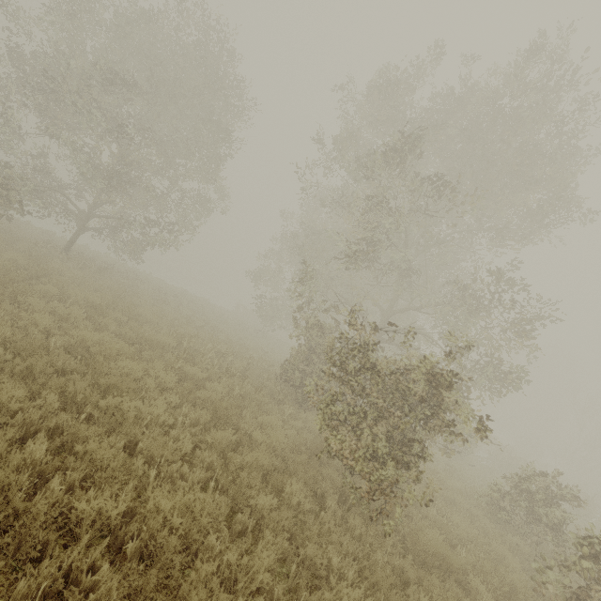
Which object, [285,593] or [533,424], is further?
[533,424]

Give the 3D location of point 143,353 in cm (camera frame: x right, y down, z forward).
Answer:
(-459, 155, 877)

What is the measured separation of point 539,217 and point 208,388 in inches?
699

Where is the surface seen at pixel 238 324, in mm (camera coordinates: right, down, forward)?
(-4944, 1925, 24156)

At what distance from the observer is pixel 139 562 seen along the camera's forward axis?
11.0 ft

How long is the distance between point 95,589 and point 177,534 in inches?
35.0

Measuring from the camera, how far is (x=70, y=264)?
15.0 m

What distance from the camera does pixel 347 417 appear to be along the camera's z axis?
6203mm

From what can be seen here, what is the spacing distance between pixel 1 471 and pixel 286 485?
3.87m

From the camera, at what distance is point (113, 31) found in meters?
15.9

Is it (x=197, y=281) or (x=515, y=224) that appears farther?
(x=197, y=281)

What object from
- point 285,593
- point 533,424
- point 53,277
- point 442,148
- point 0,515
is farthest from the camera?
point 533,424

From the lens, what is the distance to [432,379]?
19.3 feet

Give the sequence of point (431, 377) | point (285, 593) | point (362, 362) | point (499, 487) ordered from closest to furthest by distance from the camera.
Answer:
point (285, 593), point (431, 377), point (362, 362), point (499, 487)

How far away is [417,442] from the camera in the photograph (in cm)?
579

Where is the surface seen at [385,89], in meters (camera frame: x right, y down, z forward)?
(3.95, -9.79, 13.96)

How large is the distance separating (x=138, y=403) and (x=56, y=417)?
136cm

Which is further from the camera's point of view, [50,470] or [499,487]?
[499,487]

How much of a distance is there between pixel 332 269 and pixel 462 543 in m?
17.2

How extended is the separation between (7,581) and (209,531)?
7.12 feet
